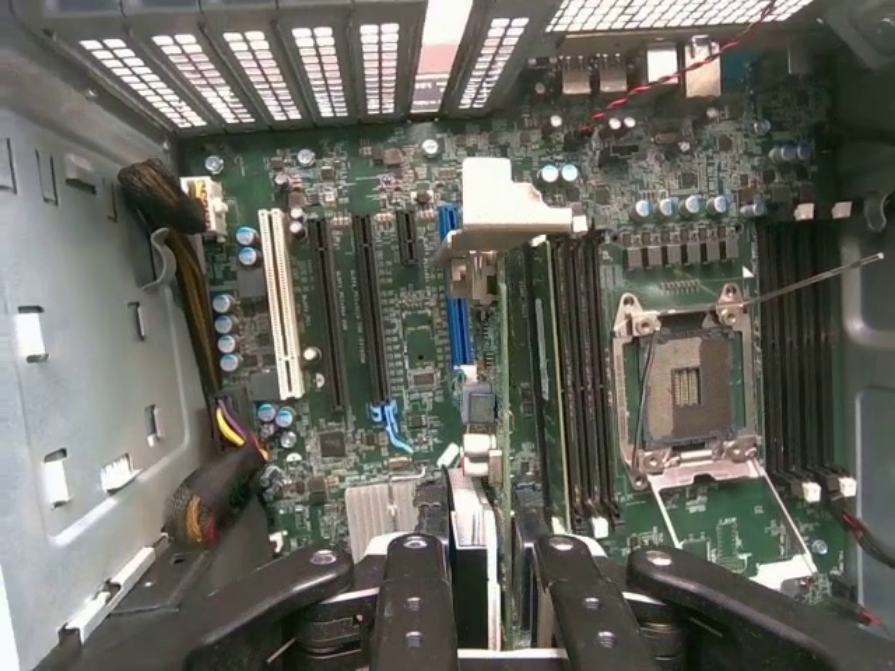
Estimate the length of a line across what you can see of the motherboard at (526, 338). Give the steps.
True size ≈ 31.6 cm
Edges: (219, 350), (838, 326)
Size in the image = √((838 - 219)² + (350 - 326)²) = 619 px
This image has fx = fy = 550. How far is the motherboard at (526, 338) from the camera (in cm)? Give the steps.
Distance from the camera = focal length · true size / size in the image = 550 · 31.6 / 619 = 28.1 cm
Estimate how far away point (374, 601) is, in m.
0.097
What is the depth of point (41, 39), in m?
0.153
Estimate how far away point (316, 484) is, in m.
0.267
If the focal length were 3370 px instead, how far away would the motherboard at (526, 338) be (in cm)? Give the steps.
Distance from the camera = focal length · true size / size in the image = 3370 · 31.6 / 619 = 172.0 cm
